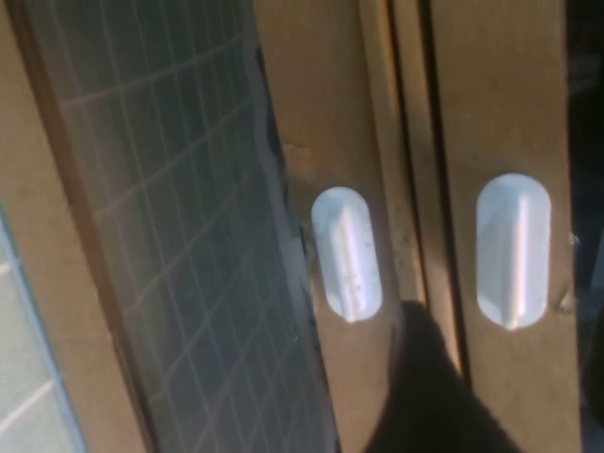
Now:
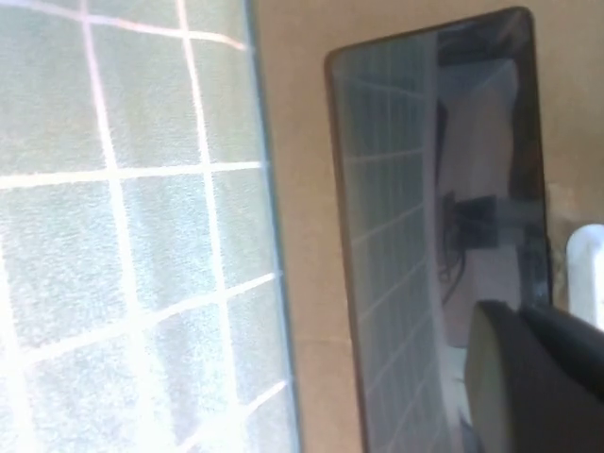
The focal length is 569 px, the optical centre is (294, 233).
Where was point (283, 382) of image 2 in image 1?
[44, 384]
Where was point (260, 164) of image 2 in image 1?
out of view
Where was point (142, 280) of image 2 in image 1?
out of view
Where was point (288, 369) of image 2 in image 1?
[49, 368]
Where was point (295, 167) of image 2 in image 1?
[0, 134]
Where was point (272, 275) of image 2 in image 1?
[3, 267]
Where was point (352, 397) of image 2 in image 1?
[122, 391]
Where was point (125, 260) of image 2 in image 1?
out of view
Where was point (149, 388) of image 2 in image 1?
out of view
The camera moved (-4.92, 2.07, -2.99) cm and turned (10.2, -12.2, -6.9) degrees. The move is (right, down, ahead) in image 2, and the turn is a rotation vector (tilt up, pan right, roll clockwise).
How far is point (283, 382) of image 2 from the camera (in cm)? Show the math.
Match in image 1: (44, 384)
Lens distortion: small
Without the rotation = (44, 384) rotated by (-10.2, 12.2, 6.9) degrees = (146, 459)
Parallax in x = 146 − 283 = -137 px
Pixels from centre = 146 − 294 = -148 px
Depth = (focal length × move right − pixels from centre × move ahead) ÷ parallax = (569 × (-4.92) − (-148) × (-2.99)) ÷ (-137) = (-2799.48 − 442.52) ÷ (-137) = -3242 ÷ (-137) = 23.7 cm
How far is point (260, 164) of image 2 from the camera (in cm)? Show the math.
Match in image 1: out of view, so can't triangulate
Depth by eye ≈ 23.4 cm
